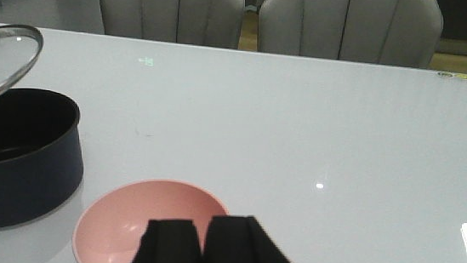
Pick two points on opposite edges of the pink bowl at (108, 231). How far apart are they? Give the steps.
Real size ≈ 13.4 cm
Opposite edges: (77, 260), (207, 191)
Size in the image = √((207 − 77)² + (260 − 191)²) = 147 px
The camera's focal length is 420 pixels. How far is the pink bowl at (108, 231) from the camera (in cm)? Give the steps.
Depth = focal length × real size / size in the image = 420 × 13.4 / 147 = 38.3 cm
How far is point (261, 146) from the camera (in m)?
0.574
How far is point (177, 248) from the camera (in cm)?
9.5
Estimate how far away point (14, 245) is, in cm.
41.5
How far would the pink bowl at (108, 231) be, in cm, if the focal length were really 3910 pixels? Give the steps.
Depth = focal length × real size / size in the image = 3910 × 13.4 / 147 = 356.4 cm
